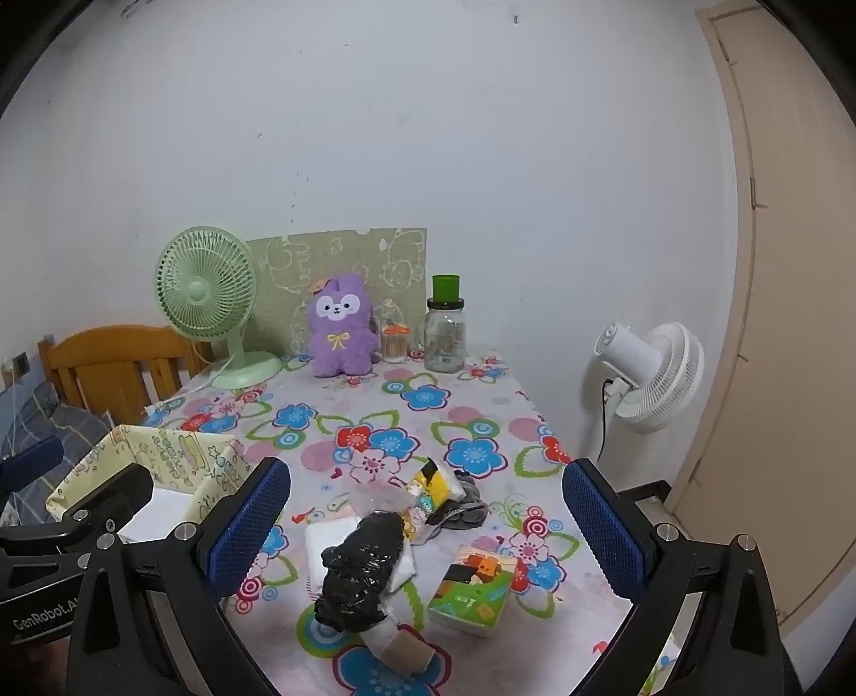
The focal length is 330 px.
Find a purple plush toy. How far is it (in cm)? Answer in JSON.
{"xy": [343, 341], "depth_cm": 62.5}
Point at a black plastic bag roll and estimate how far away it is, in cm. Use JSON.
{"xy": [361, 564], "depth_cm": 20.2}
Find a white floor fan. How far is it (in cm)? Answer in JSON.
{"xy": [658, 370], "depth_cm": 62.3}
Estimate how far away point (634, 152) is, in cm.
61.6
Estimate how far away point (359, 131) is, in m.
0.583
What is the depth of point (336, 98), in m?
0.541
